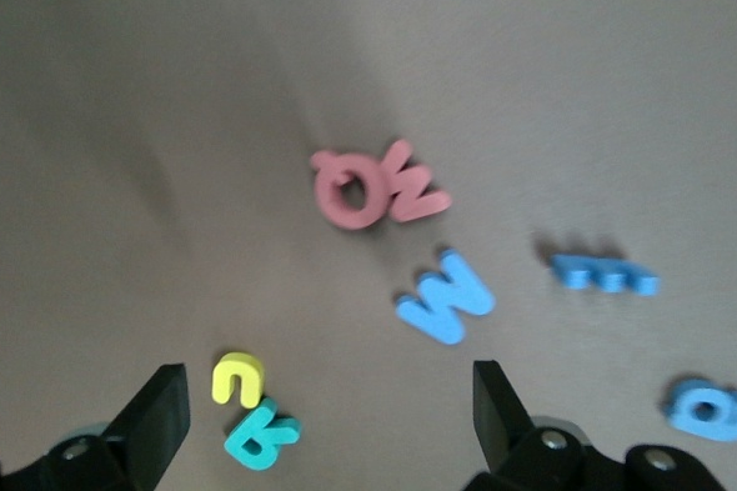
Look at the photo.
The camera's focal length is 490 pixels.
measured fingertip distance to the letters at x=442, y=297 (centimetres): 7.0
